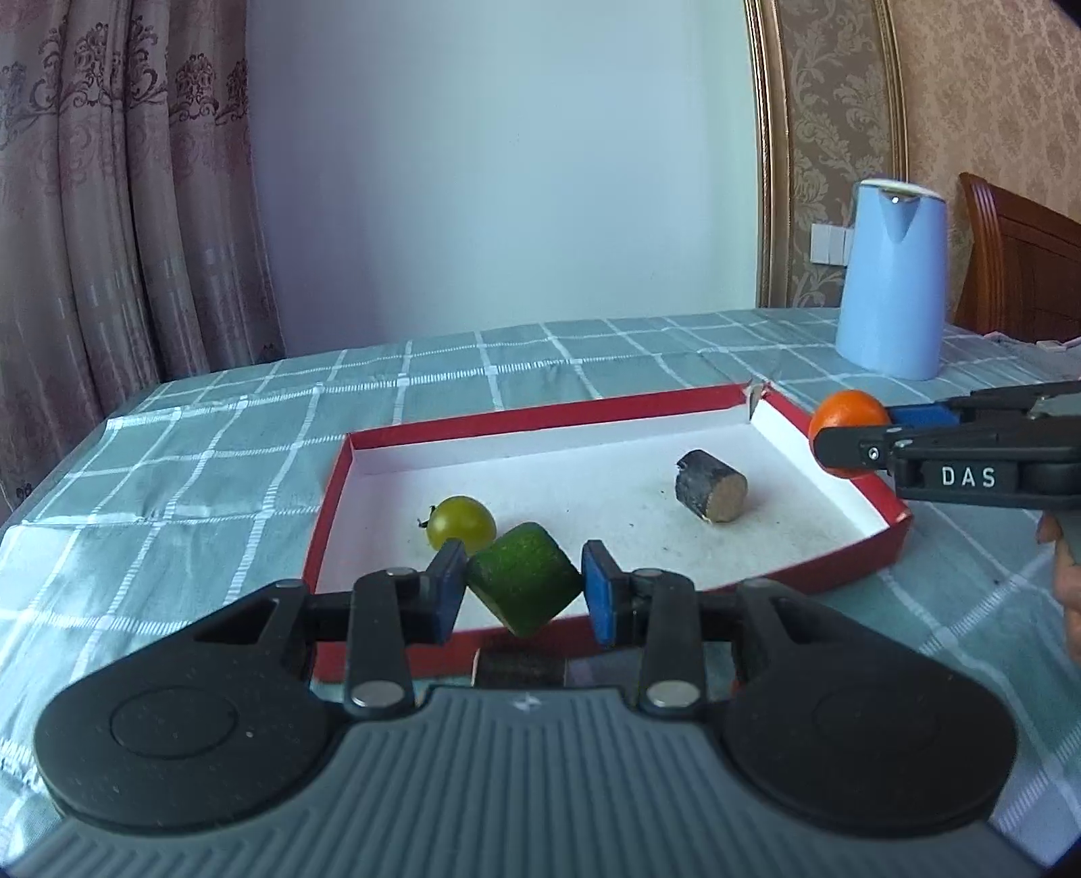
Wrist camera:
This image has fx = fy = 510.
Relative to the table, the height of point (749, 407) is 0.016 metres.
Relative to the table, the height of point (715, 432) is 0.000 metres.
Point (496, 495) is 0.000 metres above the table.
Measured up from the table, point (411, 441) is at 0.022 metres.
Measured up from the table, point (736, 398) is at 0.024 metres.
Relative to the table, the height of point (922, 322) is 0.068 metres.
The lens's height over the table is 0.184 metres.
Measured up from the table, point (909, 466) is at 0.105 metres.
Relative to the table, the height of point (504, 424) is 0.026 metres.
